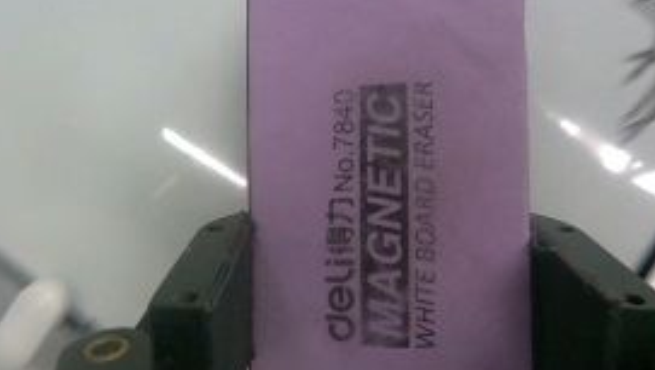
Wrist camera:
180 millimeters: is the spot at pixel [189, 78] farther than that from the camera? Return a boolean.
False
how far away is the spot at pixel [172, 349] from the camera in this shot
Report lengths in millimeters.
Looks like 66 millimeters.
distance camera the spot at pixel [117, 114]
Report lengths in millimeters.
Depth: 133 millimeters.
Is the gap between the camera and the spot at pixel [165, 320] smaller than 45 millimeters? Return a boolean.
False
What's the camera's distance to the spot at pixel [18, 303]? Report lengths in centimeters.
Its depth is about 12.6 centimeters.
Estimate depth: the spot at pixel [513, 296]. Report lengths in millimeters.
I'd estimate 83 millimeters.
